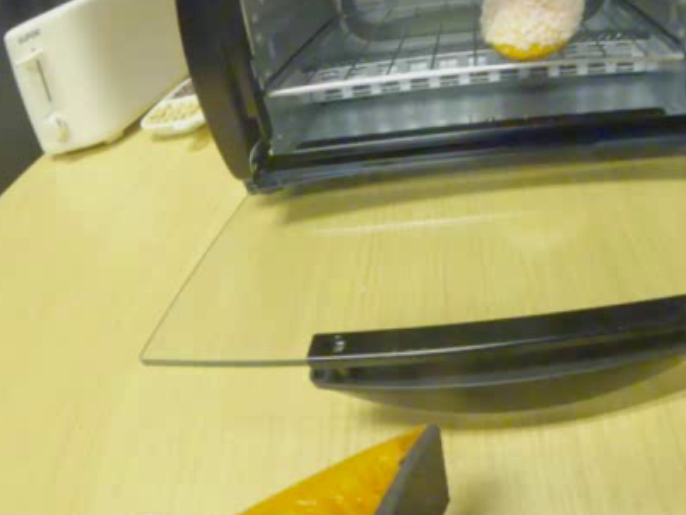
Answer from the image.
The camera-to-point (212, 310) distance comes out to 29 cm.
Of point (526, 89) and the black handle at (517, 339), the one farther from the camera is point (526, 89).
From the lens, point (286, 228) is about 33 cm away.
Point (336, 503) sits 12 cm from the camera.
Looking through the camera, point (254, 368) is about 25 cm away.
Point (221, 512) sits 20 cm from the camera.
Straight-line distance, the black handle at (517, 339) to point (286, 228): 19 cm.
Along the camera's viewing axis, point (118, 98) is 54 cm out.
